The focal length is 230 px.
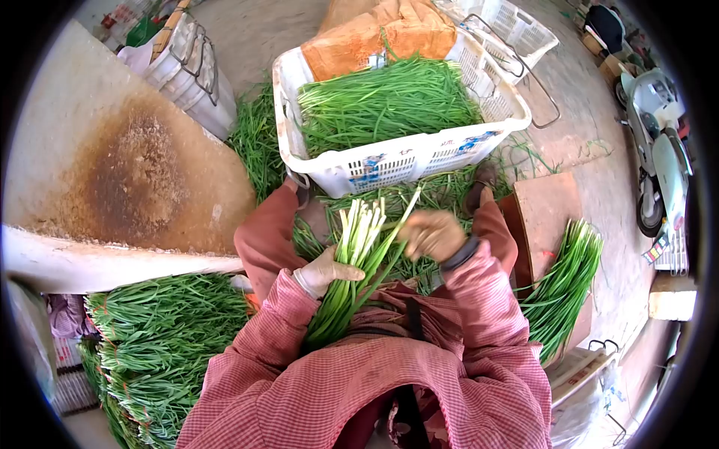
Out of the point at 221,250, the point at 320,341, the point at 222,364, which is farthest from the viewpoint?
the point at 221,250

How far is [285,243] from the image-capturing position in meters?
0.482

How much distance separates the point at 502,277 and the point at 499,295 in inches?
1.00

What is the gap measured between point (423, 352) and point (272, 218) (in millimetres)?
435

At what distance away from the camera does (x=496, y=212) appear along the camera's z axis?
554mm

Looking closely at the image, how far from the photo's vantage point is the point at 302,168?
491 millimetres

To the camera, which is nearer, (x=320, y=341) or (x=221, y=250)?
(x=320, y=341)

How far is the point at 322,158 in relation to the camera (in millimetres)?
477

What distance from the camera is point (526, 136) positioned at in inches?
30.78

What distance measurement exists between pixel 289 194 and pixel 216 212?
0.810ft

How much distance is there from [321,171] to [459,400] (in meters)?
0.521

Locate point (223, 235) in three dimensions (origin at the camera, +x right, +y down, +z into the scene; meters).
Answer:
(-0.323, 0.021, 0.507)

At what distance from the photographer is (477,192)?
733mm

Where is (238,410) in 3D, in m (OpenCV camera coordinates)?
(-0.102, 0.165, 0.136)

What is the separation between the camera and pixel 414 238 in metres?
0.315

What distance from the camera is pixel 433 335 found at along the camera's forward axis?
38.8 centimetres

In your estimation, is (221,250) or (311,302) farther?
(221,250)

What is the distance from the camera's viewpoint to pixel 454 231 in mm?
283

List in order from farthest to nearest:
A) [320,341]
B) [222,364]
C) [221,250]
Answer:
[221,250]
[320,341]
[222,364]

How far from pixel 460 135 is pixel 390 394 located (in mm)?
543

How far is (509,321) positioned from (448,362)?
0.113 metres

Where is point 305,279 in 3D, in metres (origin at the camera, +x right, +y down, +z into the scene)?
(-0.072, 0.078, 0.332)
